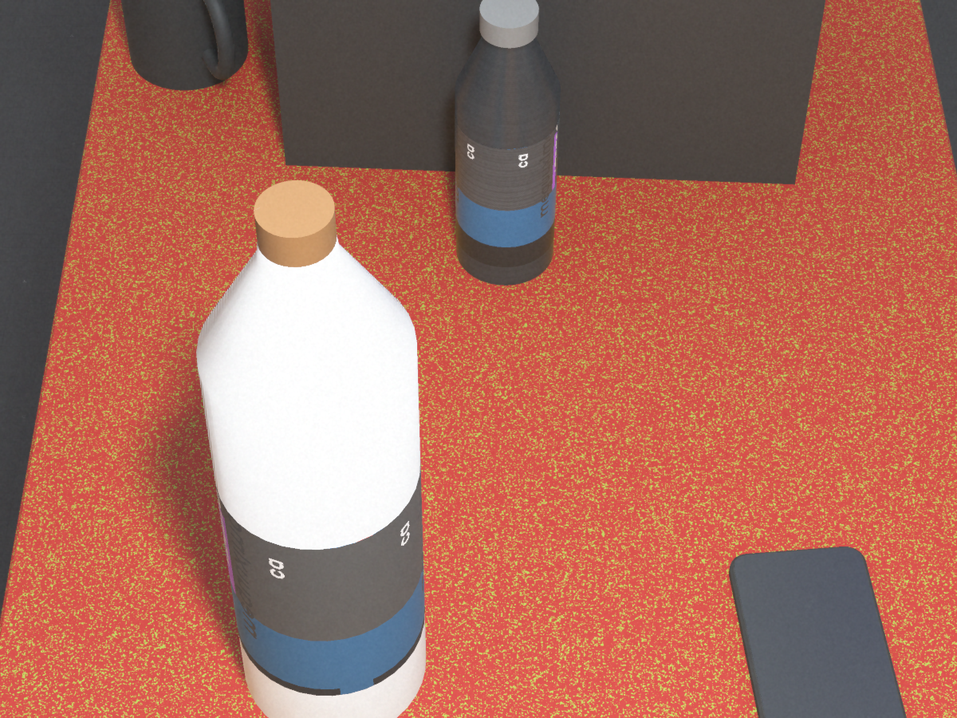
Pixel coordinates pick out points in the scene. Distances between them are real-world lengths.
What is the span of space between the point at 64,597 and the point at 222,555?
0.264 feet

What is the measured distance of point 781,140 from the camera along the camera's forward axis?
3.924ft

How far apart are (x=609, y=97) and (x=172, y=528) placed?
0.35 m

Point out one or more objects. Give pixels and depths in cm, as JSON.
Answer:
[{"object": "mug", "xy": [186, 41], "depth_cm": 124.4}]

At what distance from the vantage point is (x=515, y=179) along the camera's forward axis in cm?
110.7

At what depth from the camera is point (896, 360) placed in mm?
1135

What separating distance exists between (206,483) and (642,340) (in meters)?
0.25

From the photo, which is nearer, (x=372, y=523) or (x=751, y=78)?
(x=372, y=523)

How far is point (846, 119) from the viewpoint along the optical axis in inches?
49.57

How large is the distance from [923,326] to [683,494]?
0.18 meters

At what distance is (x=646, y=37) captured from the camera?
1143mm

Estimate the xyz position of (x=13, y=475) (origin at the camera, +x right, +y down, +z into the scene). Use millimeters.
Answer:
(-414, 103, 1855)

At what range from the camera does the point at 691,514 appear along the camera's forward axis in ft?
3.50

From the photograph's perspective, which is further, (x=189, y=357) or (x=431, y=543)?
(x=189, y=357)

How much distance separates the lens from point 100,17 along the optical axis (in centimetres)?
225.8

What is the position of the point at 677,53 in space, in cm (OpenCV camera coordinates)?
(11.0, -16.9, 115.0)

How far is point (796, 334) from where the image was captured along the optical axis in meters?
1.15

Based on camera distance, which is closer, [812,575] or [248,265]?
[248,265]
